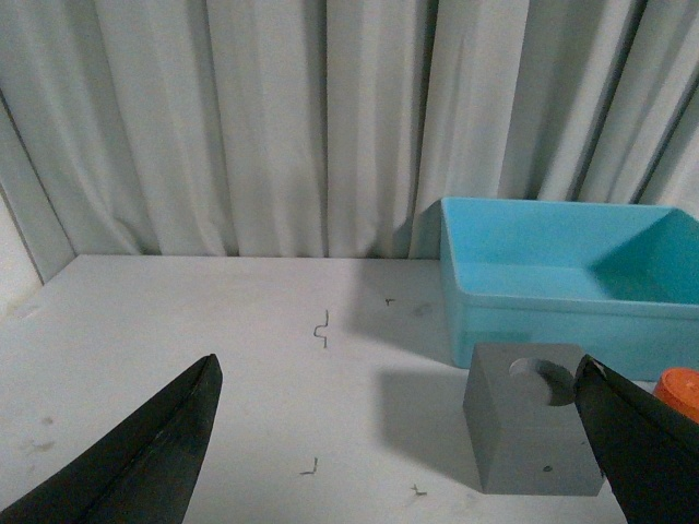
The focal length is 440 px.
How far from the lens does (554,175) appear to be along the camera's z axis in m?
0.577

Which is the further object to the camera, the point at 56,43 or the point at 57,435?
the point at 56,43

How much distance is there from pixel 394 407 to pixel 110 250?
49.8 centimetres

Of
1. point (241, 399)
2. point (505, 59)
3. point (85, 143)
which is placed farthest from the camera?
point (85, 143)

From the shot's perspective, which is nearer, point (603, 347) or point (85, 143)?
point (603, 347)

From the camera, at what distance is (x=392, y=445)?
38.4 cm

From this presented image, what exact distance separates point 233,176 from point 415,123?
0.247 metres

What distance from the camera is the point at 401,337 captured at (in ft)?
1.664

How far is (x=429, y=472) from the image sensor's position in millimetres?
362

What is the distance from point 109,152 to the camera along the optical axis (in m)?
0.575

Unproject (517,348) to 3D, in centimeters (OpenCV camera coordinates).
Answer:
(14.3, 6.8, 37.0)

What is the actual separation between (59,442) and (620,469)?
45.1cm

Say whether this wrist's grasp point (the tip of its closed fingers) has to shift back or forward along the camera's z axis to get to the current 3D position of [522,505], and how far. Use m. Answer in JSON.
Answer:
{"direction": "forward", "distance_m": 0.235}

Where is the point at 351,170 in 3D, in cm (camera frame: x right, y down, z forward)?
(0.2, -12.8, 57.0)

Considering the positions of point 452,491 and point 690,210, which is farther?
point 690,210

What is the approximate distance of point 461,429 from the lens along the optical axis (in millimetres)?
398

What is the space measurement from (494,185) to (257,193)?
321mm

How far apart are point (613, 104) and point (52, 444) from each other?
711 mm

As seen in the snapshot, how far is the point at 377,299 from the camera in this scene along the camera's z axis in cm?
56.9

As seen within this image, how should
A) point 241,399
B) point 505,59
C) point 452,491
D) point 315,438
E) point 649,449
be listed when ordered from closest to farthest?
point 649,449 < point 452,491 < point 315,438 < point 241,399 < point 505,59

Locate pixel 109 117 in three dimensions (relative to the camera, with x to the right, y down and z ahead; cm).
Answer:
(-30.5, -19.2, 55.0)

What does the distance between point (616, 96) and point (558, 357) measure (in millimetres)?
367

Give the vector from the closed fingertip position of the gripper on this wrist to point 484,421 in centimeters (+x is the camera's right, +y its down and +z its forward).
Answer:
(9.8, 10.1, 24.3)

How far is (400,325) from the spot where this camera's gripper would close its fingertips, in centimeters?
42.9

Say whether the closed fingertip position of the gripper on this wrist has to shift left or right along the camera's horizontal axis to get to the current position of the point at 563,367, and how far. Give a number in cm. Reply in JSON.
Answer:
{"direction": "right", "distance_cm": 16.4}

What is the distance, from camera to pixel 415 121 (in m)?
0.542

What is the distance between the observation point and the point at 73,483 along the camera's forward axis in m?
0.063
